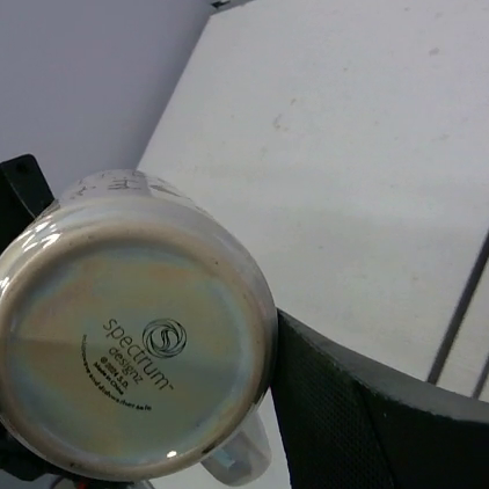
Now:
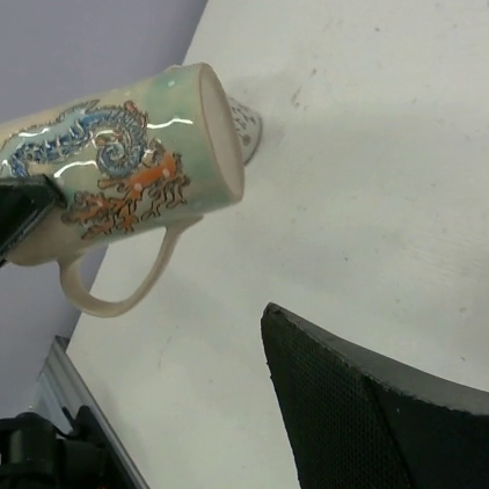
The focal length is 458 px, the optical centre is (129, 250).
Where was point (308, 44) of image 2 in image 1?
[288, 80]
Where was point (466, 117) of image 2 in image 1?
[416, 136]
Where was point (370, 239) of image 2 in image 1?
[341, 231]
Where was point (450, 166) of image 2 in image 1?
[404, 172]
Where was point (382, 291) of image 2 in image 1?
[352, 271]
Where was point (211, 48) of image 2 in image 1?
[200, 81]
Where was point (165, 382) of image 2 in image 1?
hidden
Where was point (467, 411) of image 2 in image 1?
on the gripper
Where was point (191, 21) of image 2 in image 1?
[181, 59]
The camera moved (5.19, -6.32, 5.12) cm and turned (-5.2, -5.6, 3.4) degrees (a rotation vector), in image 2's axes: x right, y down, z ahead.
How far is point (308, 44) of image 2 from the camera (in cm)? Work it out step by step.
Match in image 1: (288, 80)
Lens distortion: small
With the camera's turn undone = (288, 80) rotated by (5.2, 5.6, -3.4) degrees = (335, 11)
Parallax in y = 11 - 44 = -33 px
Pixels from centre = 11 - 250 = -239 px
Depth = (focal length · move down - pixels from centre · move ahead) / parallax = (458 · (-6.32) - (-239) · 5.12) / (-33) = (-2894.56 - (-1223.68)) / (-33) = -1670.88 / (-33) = 50.6 cm
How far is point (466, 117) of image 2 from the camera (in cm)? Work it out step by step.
Match in image 1: (416, 136)
Lens distortion: too large to triangulate
Depth ≈ 33.3 cm
